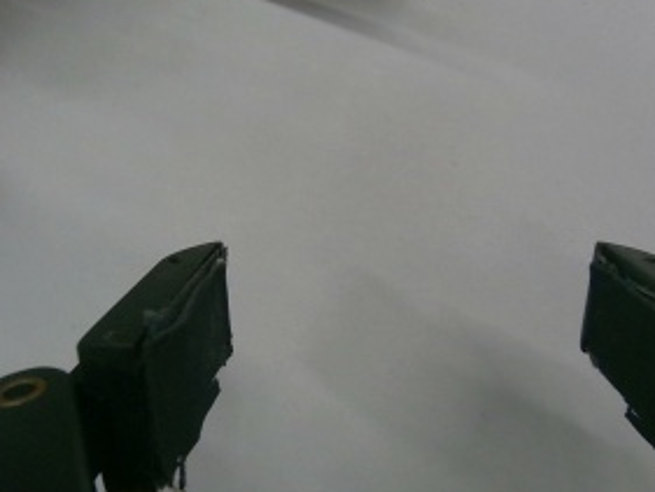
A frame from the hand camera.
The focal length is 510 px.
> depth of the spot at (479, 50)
The spot at (479, 50) sits about 0.172m away.
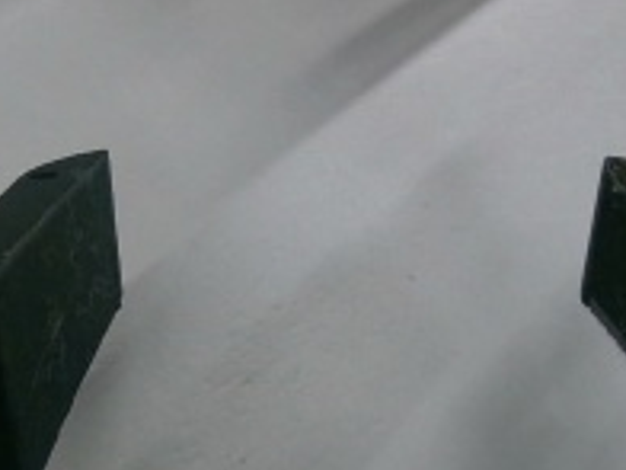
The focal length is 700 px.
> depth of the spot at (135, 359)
The spot at (135, 359) sits about 0.114m away.
